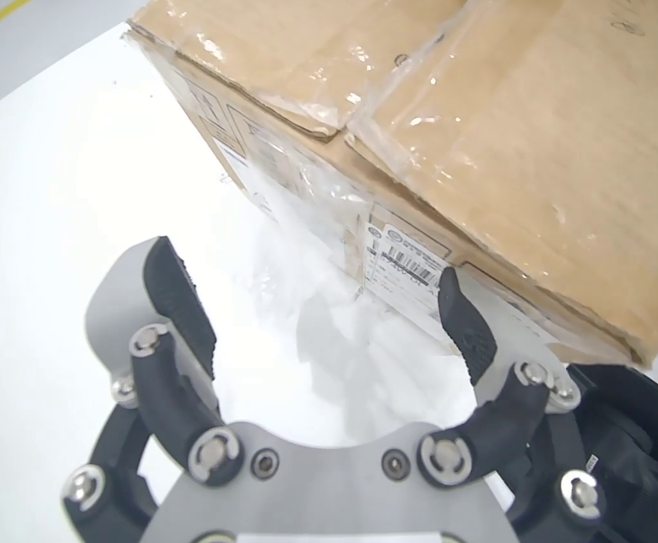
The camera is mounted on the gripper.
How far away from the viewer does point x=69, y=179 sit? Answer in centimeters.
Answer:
29.8 cm
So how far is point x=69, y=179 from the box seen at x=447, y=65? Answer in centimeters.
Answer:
36.4 cm
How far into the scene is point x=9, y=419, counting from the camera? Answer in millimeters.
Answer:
243 mm
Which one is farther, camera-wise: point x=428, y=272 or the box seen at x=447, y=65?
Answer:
point x=428, y=272
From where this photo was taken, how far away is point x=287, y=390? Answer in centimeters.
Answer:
24.3 cm
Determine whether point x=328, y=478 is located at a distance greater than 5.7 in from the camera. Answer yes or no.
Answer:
no
